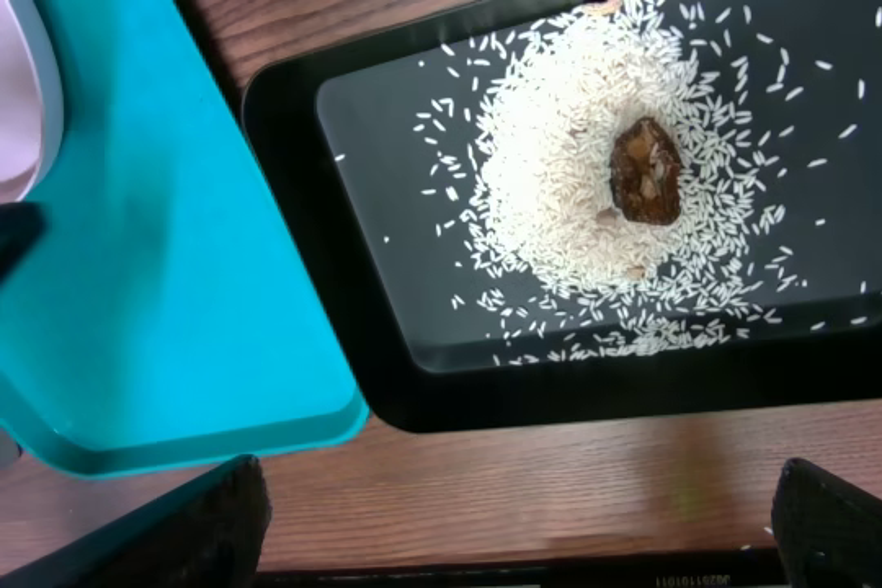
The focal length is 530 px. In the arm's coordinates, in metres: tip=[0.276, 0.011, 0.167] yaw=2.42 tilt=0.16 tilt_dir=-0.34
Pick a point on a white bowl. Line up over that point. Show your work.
White bowl: pixel (30, 82)
Spot straight below the gripper: (576, 197)
Gap right in the image ≈ -0.266 m
Gap up in the image ≈ 0.045 m
Image right, in the arm's axes = (cos(yaw), sin(yaw)) = (cos(2.42), sin(2.42)) = (-0.751, 0.661)
Image up, in the arm's axes = (-sin(yaw), cos(yaw)) = (-0.661, -0.751)
Move = gap right · image right + gap up · image up = -0.266 · (-0.751, 0.661) + 0.045 · (-0.661, -0.751) = (0.170, -0.210) m
Target = tip + move = (0.276, 0.011) + (0.170, -0.210) = (0.446, -0.199) m
Distance to move = √(0.170² + (-0.210)²) = 0.270 m
Lined up to begin with (within 0.02 m)? 0.270 ≥ 0.02, so no
